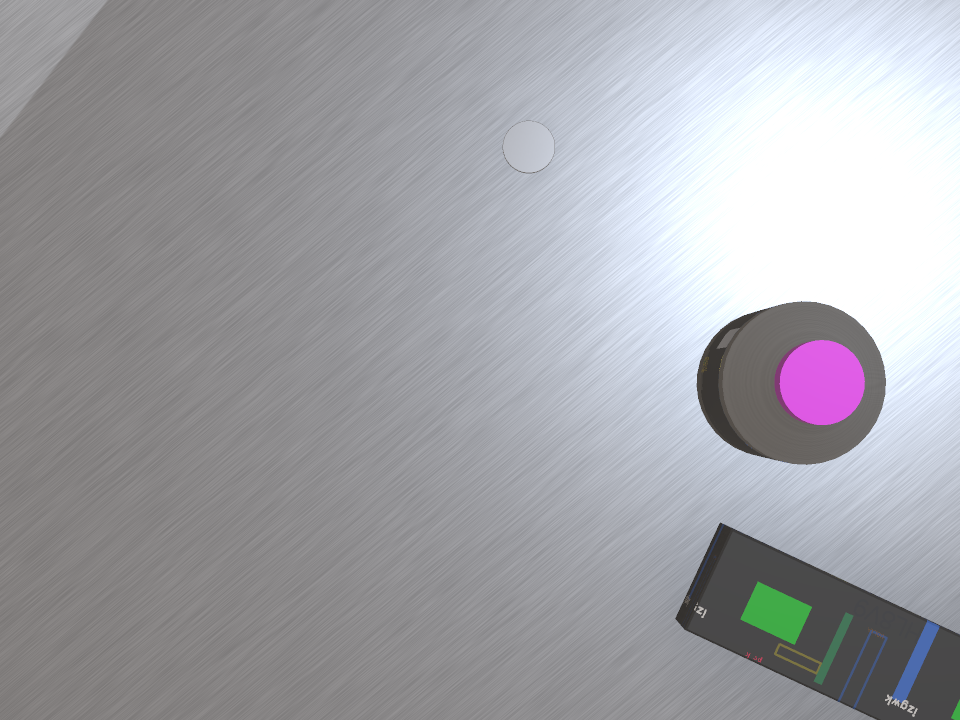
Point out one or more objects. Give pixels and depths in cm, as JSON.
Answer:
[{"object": "coin", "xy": [528, 147], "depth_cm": 82.7}]

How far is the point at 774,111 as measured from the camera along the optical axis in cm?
82.9

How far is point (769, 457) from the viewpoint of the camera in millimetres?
749

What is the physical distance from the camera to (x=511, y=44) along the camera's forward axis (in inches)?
32.65

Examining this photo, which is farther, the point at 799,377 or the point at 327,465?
the point at 327,465

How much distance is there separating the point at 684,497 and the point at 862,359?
129 mm

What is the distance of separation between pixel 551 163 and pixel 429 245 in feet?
0.201

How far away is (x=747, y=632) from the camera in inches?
30.94

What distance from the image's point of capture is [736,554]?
78.6cm

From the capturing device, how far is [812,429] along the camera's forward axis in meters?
0.719

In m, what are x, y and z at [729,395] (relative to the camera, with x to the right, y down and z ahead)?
(0.092, 0.013, 0.736)

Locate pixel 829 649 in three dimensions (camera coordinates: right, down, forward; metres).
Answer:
(0.138, 0.115, 0.786)

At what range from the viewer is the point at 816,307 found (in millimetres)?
736

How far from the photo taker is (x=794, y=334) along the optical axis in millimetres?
722

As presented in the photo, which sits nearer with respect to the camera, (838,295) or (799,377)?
(799,377)

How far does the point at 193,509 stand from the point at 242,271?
0.332 feet

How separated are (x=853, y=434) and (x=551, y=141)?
0.611ft
